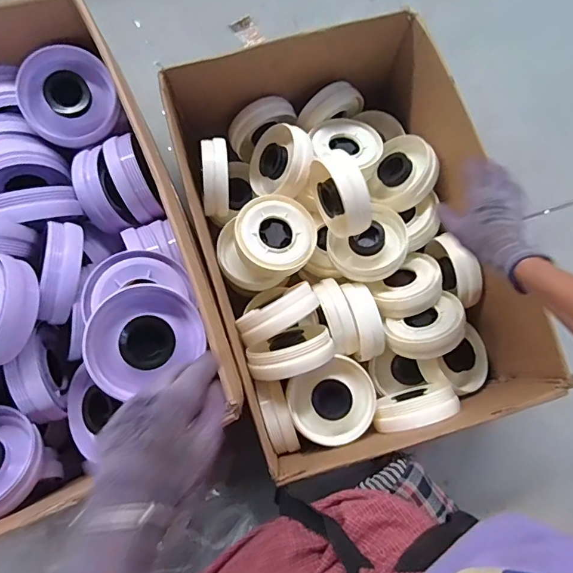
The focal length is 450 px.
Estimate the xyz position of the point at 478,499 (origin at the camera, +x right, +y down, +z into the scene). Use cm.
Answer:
(34.6, 38.4, 81.1)

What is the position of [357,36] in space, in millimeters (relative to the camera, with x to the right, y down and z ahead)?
(118, -415, 745)

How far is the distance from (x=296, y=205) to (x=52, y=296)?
396 millimetres

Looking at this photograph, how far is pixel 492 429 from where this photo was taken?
83.9cm

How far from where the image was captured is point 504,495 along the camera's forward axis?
81.3 cm

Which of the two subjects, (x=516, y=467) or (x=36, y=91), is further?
(x=516, y=467)

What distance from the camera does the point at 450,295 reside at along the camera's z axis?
29.51 inches

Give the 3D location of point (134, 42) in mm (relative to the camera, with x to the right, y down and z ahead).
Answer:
(-333, -536, 979)

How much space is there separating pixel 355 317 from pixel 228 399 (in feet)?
0.981

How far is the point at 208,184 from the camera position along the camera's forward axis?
0.724 metres

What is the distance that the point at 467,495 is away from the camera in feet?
2.661

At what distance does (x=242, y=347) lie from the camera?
67.7 cm

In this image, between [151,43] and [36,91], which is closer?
[36,91]

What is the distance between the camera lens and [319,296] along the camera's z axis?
2.394ft

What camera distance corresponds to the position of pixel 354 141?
788mm

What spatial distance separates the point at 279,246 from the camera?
71.9 centimetres

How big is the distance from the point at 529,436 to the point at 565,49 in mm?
875

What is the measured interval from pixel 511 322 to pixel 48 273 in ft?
2.263

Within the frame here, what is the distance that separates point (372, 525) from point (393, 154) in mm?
598

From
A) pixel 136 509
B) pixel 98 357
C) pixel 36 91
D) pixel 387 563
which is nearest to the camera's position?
pixel 136 509

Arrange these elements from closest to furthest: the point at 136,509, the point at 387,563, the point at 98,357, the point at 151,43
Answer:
the point at 136,509
the point at 387,563
the point at 98,357
the point at 151,43

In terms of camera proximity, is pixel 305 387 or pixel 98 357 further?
pixel 305 387

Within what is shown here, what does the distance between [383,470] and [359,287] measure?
0.282 m
